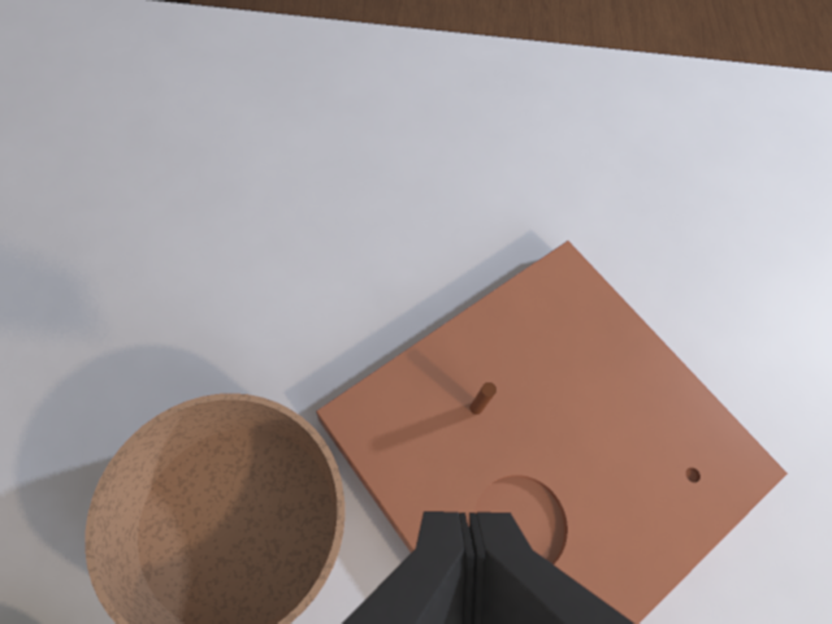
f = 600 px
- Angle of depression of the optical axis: 65°
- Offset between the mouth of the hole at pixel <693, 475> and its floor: 0.4 cm
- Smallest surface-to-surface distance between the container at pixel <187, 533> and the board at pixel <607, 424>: 0.8 cm
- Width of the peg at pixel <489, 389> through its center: 0.7 cm
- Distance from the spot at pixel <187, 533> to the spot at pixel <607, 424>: 20.1 cm
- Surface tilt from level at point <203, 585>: 0°
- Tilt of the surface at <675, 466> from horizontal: 0°
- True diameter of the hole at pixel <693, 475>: 0.7 cm
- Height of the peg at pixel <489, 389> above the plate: 3.1 cm
